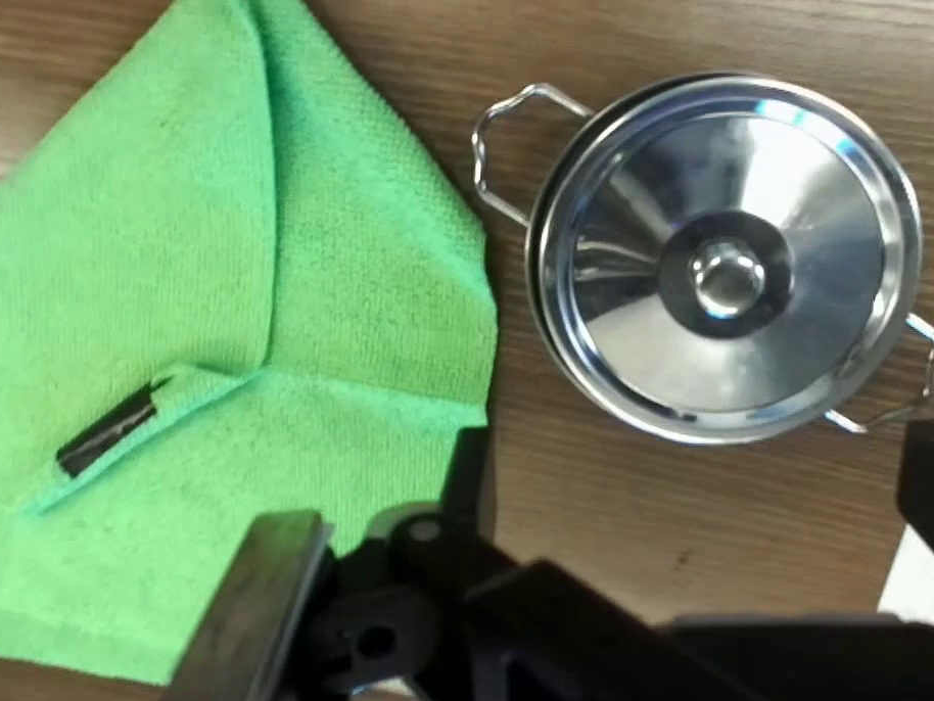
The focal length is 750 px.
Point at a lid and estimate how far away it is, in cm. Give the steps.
Location: (790, 352)
Opposite edges: (618, 418), (827, 98)
Size in pixels = √((827 - 618)² + (418 - 98)²) = 382 px
Real size ≈ 11.3 cm
Depth = focal length × real size / size in pixels = 750 × 11.3 / 382 = 22.2 cm
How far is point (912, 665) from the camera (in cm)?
8.5
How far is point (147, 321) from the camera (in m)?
0.26
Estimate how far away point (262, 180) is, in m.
0.24
